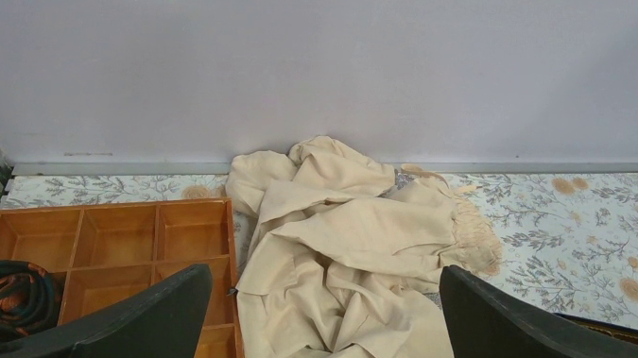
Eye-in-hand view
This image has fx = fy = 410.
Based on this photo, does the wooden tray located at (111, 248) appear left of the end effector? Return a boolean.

True

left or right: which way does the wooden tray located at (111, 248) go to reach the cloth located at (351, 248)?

right

